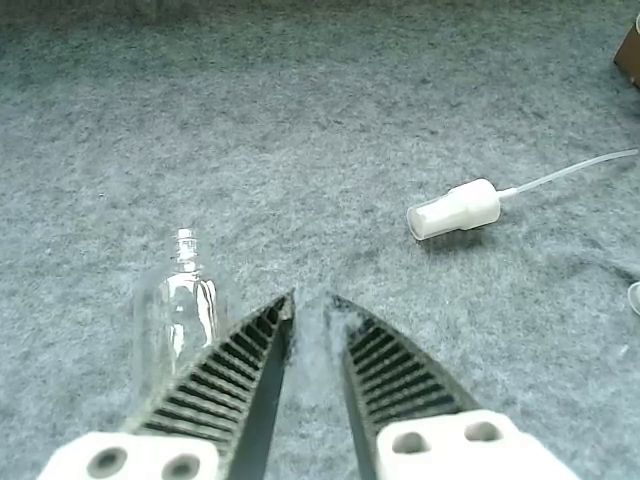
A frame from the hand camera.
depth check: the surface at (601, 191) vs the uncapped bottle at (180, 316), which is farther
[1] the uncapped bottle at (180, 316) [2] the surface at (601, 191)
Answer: 2
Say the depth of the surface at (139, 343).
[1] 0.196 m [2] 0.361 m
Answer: 1
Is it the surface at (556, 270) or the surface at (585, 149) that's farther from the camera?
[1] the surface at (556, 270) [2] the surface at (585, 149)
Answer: 2
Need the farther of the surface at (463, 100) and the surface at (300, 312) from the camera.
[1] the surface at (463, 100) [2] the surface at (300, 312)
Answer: 1
